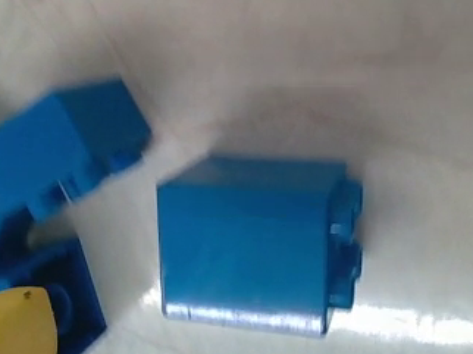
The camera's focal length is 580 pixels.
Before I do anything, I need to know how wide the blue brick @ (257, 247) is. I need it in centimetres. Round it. Approx. 5 cm.
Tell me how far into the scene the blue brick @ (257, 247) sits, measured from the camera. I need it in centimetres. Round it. Approx. 12 cm.
